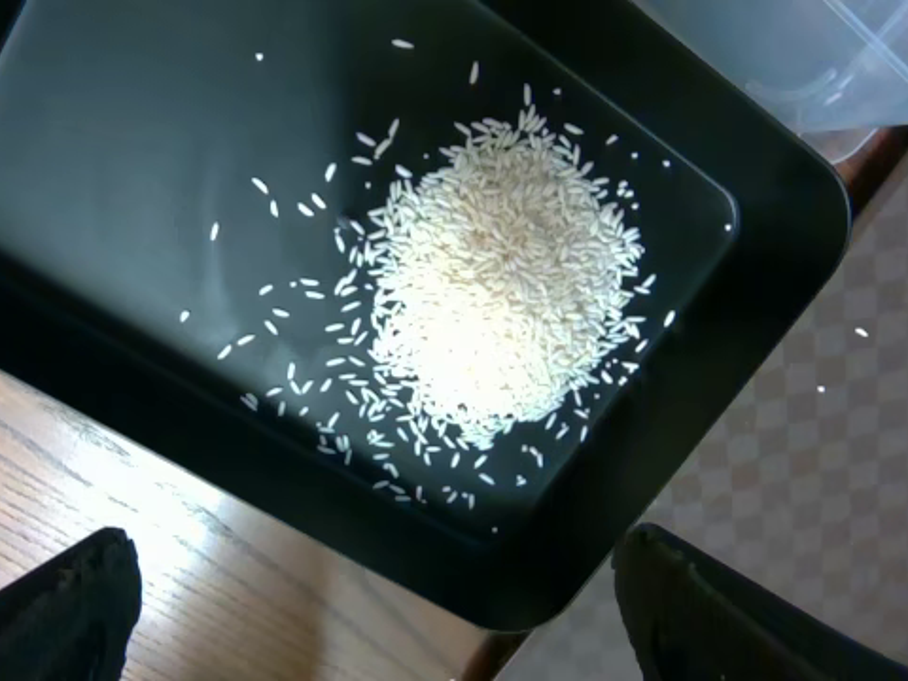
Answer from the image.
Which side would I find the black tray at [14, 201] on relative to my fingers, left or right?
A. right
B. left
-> B
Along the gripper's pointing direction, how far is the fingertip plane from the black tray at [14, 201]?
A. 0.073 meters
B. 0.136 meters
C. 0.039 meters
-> B
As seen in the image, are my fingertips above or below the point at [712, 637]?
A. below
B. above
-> B
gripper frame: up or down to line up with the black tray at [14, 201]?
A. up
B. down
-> A
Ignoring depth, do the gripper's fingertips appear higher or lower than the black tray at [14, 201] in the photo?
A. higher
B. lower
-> B
